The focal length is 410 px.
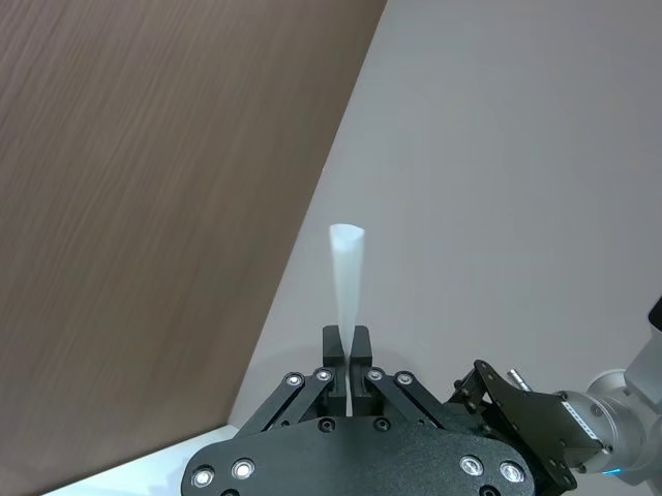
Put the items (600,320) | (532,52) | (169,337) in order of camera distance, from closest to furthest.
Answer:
(169,337) → (600,320) → (532,52)

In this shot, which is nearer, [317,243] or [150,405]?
[150,405]

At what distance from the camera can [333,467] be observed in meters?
0.124

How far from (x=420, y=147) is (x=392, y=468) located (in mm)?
704

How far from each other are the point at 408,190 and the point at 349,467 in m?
0.677

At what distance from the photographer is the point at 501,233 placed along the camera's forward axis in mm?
706

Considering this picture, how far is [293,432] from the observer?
0.442 ft

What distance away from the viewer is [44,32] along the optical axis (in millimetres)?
305

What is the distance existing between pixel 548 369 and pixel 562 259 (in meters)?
0.182

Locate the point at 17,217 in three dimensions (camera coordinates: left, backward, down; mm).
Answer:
(254, -327, -26)

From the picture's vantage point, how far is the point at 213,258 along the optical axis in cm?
59.5

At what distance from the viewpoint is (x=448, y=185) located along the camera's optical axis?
74.0 cm

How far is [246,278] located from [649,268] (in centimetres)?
64.1

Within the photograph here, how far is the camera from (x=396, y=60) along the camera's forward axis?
788mm

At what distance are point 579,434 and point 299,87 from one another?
582 millimetres

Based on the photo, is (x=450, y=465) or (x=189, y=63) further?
(x=189, y=63)

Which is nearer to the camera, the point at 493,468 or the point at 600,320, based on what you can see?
the point at 493,468

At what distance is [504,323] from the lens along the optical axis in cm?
69.5

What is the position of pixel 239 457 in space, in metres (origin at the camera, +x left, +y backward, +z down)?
(0.028, -0.127, 0.065)

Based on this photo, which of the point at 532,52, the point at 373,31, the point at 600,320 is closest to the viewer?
the point at 600,320

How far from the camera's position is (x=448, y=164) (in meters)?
0.742

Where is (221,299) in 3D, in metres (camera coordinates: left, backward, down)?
(0.173, -0.651, 0.079)

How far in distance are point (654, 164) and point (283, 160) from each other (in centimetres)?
58.6
